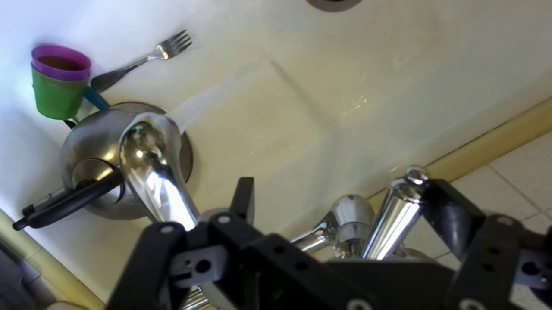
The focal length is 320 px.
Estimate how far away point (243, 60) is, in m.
0.50
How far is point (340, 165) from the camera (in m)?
0.45
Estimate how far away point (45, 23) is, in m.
0.51
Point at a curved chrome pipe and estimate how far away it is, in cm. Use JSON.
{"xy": [150, 138], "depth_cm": 15.5}
